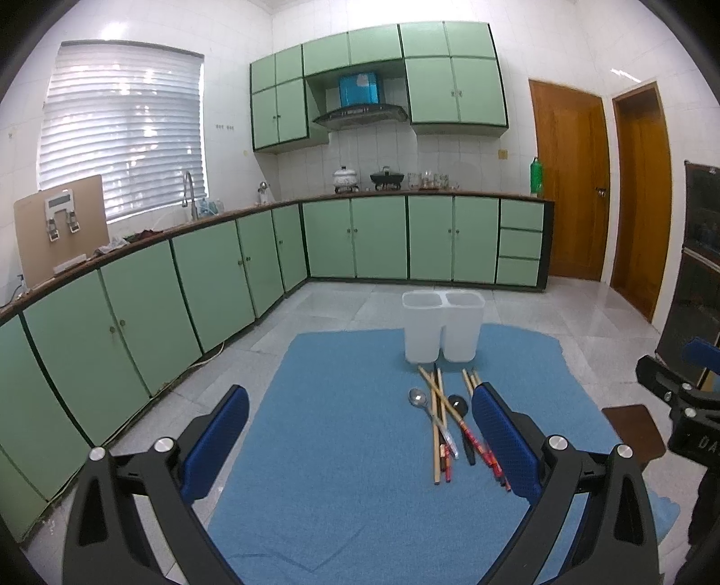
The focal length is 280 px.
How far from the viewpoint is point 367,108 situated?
184.6 centimetres

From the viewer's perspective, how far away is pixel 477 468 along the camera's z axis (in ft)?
0.966

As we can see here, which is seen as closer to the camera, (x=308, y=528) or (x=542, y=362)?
(x=308, y=528)

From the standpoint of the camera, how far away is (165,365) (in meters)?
1.144

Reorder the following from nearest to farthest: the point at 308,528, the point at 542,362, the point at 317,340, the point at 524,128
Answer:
the point at 308,528 → the point at 542,362 → the point at 317,340 → the point at 524,128

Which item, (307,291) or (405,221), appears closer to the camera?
(405,221)

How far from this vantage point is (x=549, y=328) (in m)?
1.486

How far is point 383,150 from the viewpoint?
7.788 feet

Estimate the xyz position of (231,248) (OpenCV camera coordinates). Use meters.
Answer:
(-0.786, -0.350, 1.538)

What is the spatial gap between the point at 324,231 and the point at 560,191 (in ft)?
7.639

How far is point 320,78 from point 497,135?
1.704 m

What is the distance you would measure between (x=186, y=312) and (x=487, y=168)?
263.7 centimetres

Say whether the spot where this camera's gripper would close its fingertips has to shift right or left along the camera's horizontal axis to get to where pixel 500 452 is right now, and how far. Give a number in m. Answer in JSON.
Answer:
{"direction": "right", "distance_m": 0.051}

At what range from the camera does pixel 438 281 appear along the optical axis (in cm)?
223.1

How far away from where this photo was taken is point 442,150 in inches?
86.99

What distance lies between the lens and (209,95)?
1.597 metres

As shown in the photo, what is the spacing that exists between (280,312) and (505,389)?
5.913 ft

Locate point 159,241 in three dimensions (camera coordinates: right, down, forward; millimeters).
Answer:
(-980, -313, 1068)

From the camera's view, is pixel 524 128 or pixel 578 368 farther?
pixel 524 128

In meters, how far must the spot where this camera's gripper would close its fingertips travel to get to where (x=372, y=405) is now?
0.325

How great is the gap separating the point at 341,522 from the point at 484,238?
211.8 centimetres

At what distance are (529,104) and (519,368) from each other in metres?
2.700

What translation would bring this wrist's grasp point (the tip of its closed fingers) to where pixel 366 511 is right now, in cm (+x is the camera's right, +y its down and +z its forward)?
(0.9, 20.8, 12.9)

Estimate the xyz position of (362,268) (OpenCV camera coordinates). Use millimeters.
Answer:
(23, -321, 2396)

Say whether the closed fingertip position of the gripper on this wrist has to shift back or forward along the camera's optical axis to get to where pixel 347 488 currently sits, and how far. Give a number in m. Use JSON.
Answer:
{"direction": "forward", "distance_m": 0.161}

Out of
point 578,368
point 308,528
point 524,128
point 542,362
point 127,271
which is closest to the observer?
point 308,528

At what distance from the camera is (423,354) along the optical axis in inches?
20.06
